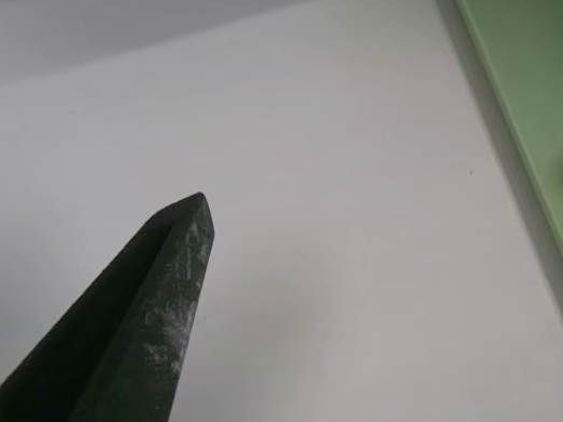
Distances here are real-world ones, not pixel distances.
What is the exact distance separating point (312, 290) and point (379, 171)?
6.0 cm

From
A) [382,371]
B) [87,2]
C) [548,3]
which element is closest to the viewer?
[382,371]

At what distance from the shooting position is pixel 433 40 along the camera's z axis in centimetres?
32.2

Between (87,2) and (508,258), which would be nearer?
(508,258)

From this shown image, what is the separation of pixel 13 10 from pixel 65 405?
31.0 centimetres

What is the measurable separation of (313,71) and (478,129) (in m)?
0.079

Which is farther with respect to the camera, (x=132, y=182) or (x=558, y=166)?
(x=132, y=182)

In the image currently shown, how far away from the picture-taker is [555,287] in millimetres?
279

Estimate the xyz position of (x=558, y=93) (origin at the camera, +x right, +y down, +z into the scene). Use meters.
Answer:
(0.126, -0.054, 0.303)

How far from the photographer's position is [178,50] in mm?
337

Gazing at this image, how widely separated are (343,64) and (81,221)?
13.3 cm

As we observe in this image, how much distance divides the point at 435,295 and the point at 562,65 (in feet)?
0.405

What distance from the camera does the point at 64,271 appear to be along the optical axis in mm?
311

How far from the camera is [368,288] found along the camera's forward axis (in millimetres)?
291

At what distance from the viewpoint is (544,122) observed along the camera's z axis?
0.300 meters

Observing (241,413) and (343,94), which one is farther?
(343,94)

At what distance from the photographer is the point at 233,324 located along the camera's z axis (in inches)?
11.59

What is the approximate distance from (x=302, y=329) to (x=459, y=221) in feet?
0.266

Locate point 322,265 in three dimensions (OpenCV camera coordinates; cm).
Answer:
(1.8, 2.3, 29.7)

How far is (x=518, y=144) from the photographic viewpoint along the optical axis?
0.962ft

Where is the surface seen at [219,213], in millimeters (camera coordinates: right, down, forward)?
(-25, 1, 310)

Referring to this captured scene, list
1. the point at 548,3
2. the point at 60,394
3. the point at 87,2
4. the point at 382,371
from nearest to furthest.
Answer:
the point at 60,394 < the point at 382,371 < the point at 548,3 < the point at 87,2

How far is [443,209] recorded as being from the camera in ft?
0.973
